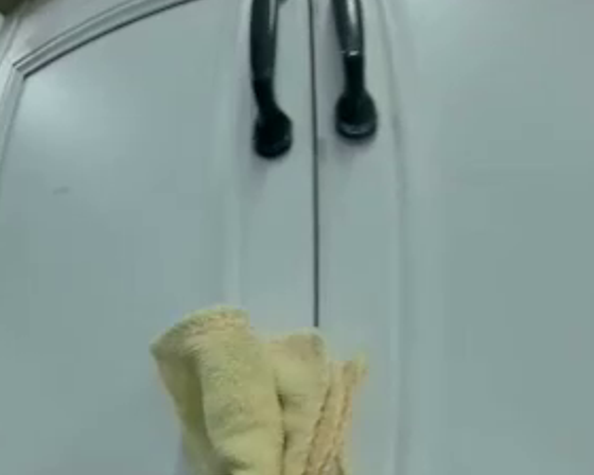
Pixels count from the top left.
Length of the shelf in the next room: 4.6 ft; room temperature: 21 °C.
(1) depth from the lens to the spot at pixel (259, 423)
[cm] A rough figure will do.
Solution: roughly 8 cm
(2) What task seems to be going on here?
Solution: It looks like a cabinet's doors are being wiped with a yellow cloth, though a still photo can't confirm it.
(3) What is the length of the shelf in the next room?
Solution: The shelf in the next room is 4.6 ft long.
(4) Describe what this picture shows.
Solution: A folded, fuzzy yellow cloth is in front of a pair of pale cabinet doors with dark, shiny handles.
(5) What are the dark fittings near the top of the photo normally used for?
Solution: They are normally used for pulling the doors open and closed.
